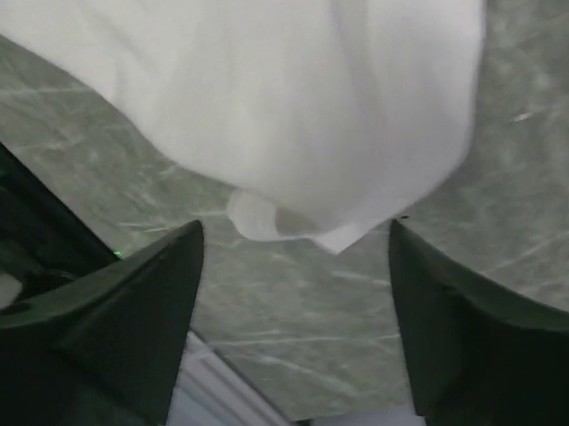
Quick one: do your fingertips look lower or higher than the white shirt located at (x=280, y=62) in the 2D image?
Lower
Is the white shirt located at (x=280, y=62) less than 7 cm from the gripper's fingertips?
No
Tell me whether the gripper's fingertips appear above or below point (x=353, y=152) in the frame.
Below
